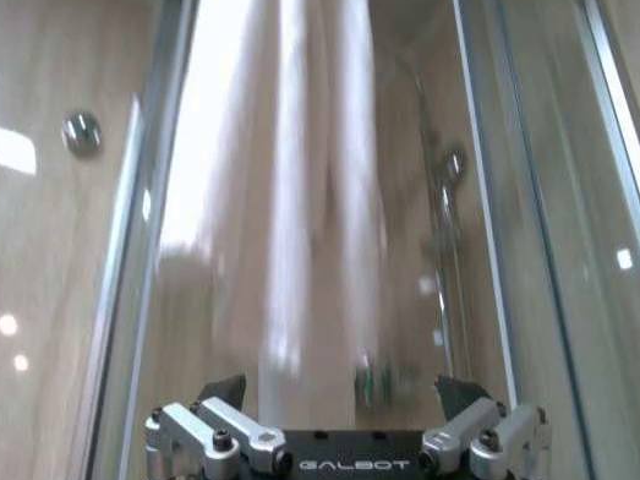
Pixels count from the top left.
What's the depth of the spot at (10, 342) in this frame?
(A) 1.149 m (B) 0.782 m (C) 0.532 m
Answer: B
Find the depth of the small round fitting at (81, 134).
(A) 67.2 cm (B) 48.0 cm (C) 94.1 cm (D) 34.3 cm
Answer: C
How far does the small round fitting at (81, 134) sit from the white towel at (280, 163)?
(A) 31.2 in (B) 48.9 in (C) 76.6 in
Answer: A
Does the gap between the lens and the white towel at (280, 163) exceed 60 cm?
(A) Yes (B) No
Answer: B
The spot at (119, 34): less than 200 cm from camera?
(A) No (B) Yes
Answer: B
